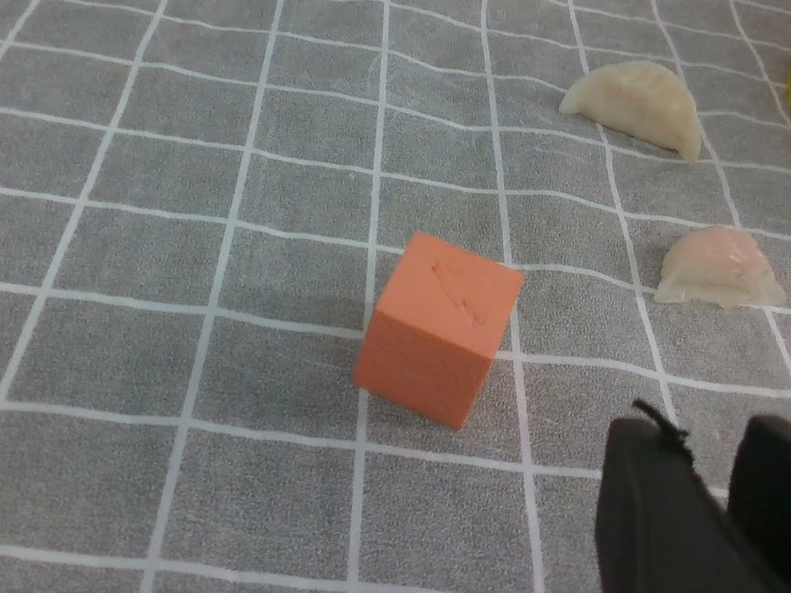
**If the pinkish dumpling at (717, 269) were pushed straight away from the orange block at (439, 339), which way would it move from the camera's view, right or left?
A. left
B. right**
B

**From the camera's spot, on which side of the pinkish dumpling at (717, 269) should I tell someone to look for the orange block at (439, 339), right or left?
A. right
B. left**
B

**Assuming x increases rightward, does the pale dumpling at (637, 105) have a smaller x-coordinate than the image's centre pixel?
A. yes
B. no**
B

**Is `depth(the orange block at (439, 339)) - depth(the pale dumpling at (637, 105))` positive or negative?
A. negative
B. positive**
A

